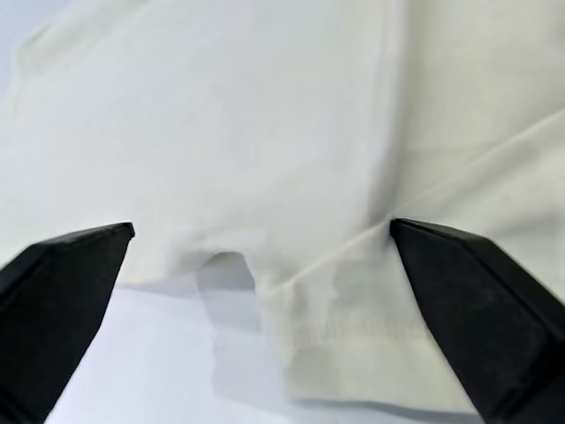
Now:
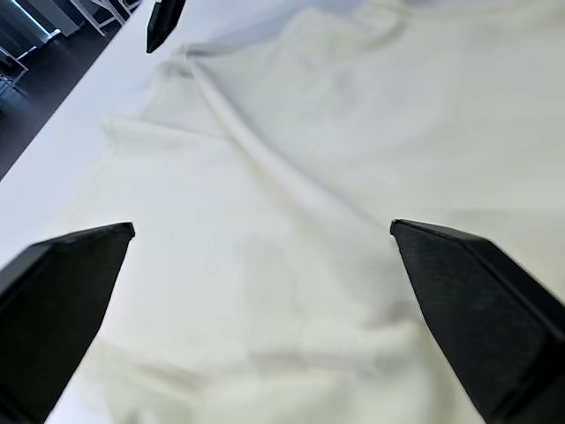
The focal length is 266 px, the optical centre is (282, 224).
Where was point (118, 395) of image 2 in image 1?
hidden
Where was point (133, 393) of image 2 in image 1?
hidden
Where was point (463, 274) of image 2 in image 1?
on the gripper
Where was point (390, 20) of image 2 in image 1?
out of view
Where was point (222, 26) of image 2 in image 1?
out of view
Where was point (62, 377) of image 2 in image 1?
on the gripper
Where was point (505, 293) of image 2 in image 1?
on the gripper
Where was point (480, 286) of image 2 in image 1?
on the gripper
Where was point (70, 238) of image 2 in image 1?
on the gripper
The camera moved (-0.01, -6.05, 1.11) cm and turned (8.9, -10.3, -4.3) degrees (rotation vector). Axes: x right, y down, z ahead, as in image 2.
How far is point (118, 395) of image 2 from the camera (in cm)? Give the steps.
Match in image 1: hidden, so can't triangulate
Estimated depth ~ 14.6 cm
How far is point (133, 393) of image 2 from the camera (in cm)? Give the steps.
Match in image 1: hidden, so can't triangulate
Estimated depth ~ 14.4 cm
